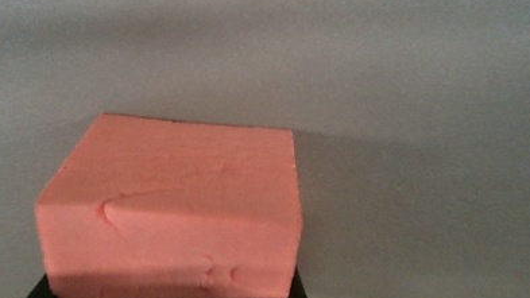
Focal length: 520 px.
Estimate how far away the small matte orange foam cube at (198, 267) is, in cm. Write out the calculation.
Real span ≈ 6.0 cm
Edge pixels: (43, 254), (291, 276)
Apparent span = √((291 − 43)² + (276 − 254)²) = 249 px
Depth = focal length × real span ÷ apparent span = 520 × 6.0 ÷ 249 = 12.5 cm
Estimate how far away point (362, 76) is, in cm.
15.7
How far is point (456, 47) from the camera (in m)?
0.152
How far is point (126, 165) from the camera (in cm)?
13.9
